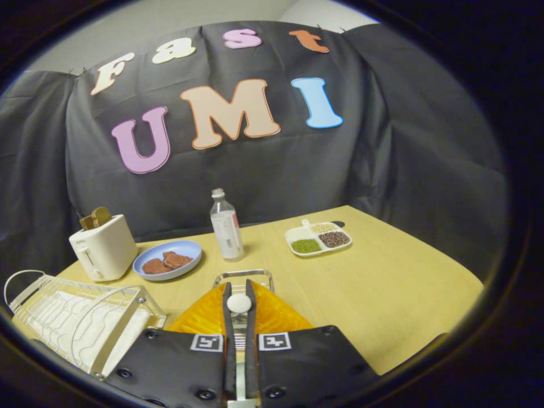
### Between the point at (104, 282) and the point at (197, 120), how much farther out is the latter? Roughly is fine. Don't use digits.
Three hundred one millimetres.

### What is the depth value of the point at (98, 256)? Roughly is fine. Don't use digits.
Two hundred ninety-nine millimetres.

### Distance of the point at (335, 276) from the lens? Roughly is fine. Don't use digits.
Three hundred twenty-seven millimetres.

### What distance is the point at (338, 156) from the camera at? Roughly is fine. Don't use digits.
Seven hundred forty-two millimetres.

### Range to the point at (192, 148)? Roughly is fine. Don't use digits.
Six hundred fifty-two millimetres.

